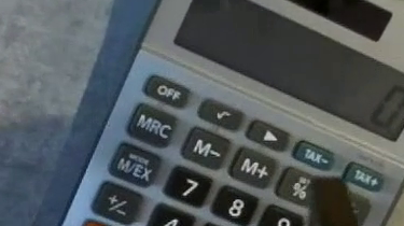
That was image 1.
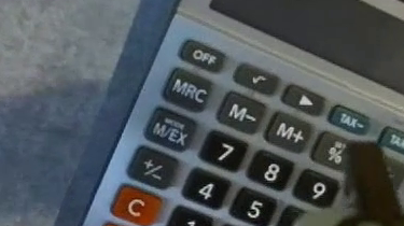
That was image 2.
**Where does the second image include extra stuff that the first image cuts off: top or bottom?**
bottom

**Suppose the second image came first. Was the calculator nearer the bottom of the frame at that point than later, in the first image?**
no

